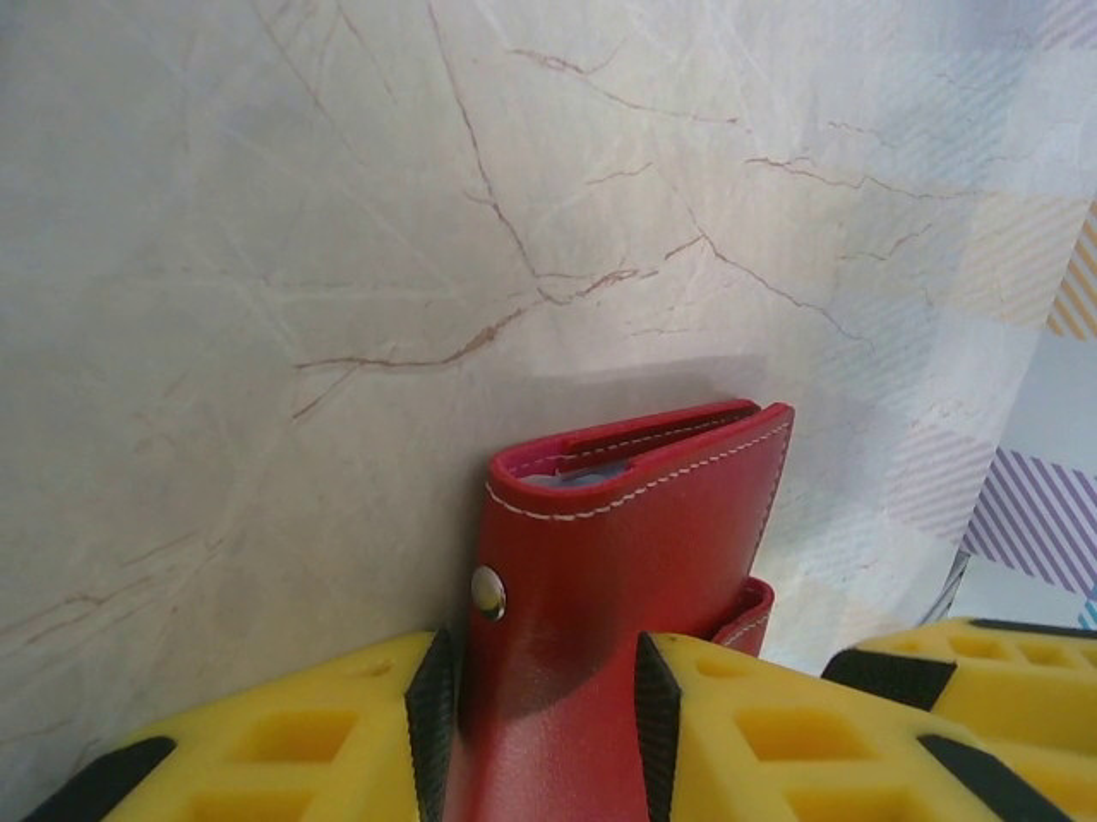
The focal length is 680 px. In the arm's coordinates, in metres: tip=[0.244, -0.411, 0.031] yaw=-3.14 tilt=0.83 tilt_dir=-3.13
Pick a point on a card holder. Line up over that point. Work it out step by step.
Card holder: pixel (635, 516)
Spot straight below the gripper: (544, 667)
Offset right in the picture ≈ 0.011 m
Offset up in the picture ≈ 0.022 m
Picture right, in the arm's axes = (cos(yaw), sin(yaw)) = (cos(-3.14), sin(-3.14)) = (-1.000, -0.002)
Picture up, in the arm's axes = (-sin(yaw), cos(yaw)) = (0.002, -1.000)
Move = offset right × picture right + offset up × picture up = 0.011 × (-1.000, -0.002) + 0.022 × (0.002, -1.000) = (-0.011, -0.022) m
New position = tip + move = (0.244, -0.411) + (-0.011, -0.022) = (0.233, -0.433) m
Length of the move = √((-0.011)² + (-0.022)²) = 0.025 m
Lined up before moving (within 0.02 m)? 0.025 ≥ 0.02, so no
